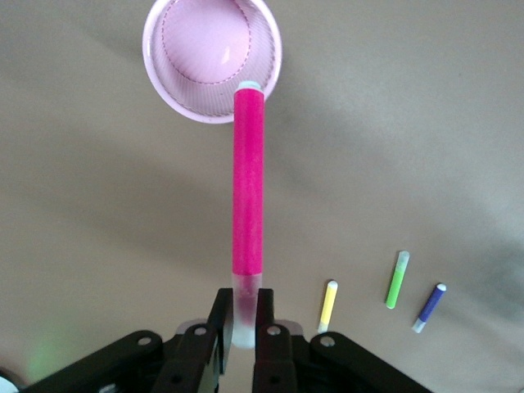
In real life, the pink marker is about 12.9 cm long.
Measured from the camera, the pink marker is 14.7 cm away.
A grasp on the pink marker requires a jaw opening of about 1.4 cm.
